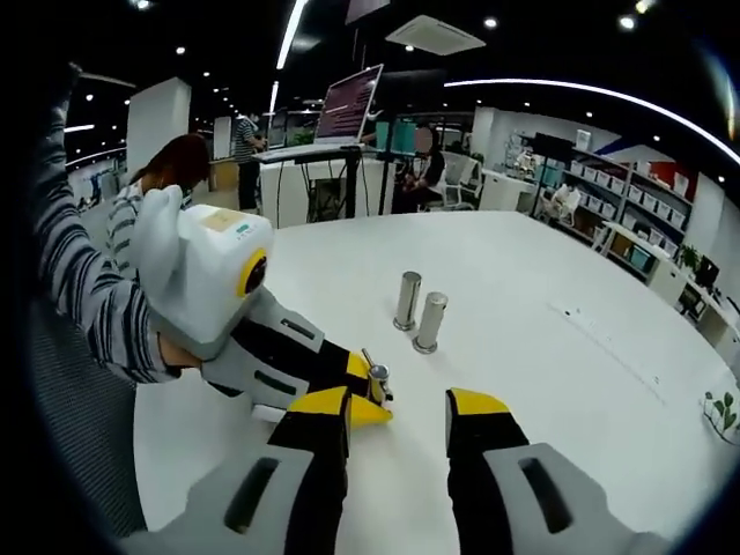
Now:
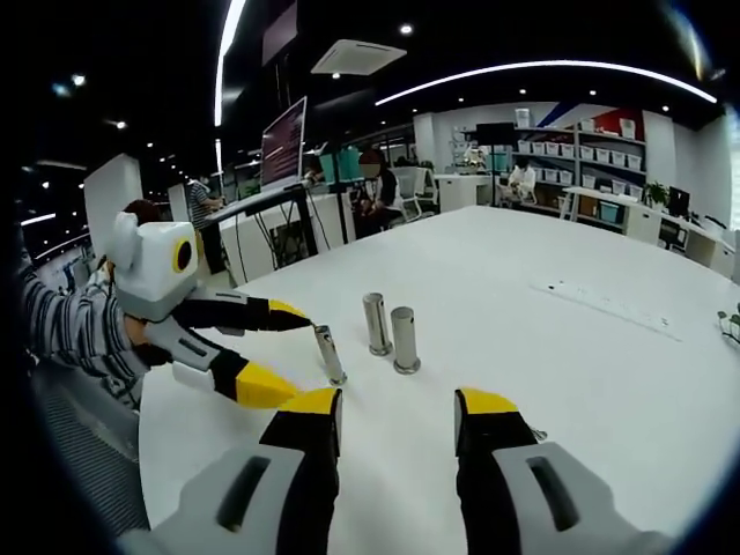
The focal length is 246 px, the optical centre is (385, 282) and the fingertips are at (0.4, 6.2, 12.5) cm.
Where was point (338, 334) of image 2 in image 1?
[365, 300]
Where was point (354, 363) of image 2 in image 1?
[375, 330]
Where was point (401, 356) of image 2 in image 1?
[422, 335]
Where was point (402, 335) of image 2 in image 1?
[430, 318]
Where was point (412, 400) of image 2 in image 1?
[424, 379]
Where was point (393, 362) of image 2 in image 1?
[413, 339]
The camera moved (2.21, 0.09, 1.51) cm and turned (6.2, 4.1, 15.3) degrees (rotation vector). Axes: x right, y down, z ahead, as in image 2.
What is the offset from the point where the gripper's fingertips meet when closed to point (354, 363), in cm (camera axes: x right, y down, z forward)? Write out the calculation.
In image 1: (375, 330)
Lens distortion: too large to triangulate
Depth by eye ≈ 24.1 cm
Right of the camera ≈ -3.2 cm
Down from the camera ≈ 8.3 cm
Offset = (right, down, depth) - fingertips = (-3.2, 8.3, 24.1) - (0.4, 6.2, 12.5) = (-3.6, 2.1, 11.6) cm
Between the fingers? no
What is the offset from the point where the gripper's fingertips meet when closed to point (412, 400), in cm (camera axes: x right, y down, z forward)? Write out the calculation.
In image 1: (424, 379)
Lens distortion: too large to triangulate
Depth by eye ≈ 19.1 cm
Right of the camera ≈ 2.3 cm
Down from the camera ≈ 10.0 cm
Offset = (right, down, depth) - fingertips = (2.3, 10.0, 19.1) - (0.4, 6.2, 12.5) = (1.9, 3.8, 6.6) cm
Between the fingers? no
